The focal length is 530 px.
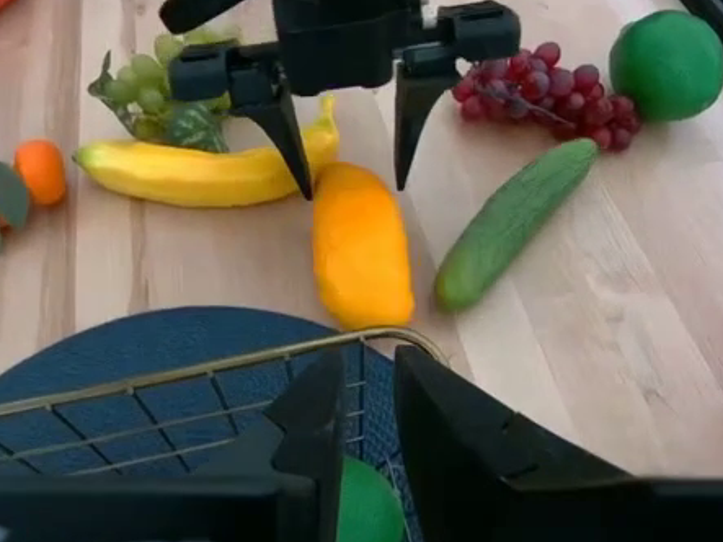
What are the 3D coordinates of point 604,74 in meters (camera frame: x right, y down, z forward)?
(0.199, -0.162, 0.451)

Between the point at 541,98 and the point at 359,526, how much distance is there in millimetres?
310

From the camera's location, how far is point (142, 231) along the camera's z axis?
351 millimetres

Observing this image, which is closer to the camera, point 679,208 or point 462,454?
point 462,454

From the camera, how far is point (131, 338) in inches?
12.27

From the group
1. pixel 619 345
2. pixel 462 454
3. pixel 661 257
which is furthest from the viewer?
pixel 661 257

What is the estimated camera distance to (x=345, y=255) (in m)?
0.310

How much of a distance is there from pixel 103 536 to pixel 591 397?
32.3 centimetres

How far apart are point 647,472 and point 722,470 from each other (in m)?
0.041

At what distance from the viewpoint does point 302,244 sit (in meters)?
0.354

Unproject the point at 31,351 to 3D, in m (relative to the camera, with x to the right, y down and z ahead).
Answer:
(-0.203, 0.050, 0.306)

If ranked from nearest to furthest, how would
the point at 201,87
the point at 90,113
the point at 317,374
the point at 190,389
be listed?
the point at 317,374 → the point at 201,87 → the point at 190,389 → the point at 90,113

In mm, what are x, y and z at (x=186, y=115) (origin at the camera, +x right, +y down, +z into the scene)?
(-121, -108, 355)

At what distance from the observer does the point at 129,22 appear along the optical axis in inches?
17.84

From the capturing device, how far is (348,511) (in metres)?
0.214

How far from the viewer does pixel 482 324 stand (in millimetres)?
334

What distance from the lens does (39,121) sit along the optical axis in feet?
1.289

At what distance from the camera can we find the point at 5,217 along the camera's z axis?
0.324 metres

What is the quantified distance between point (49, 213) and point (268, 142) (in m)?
0.165

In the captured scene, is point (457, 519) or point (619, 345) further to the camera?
point (619, 345)

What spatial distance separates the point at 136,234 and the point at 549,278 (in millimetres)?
277

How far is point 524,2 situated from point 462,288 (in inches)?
12.73

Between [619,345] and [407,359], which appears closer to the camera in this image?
[407,359]
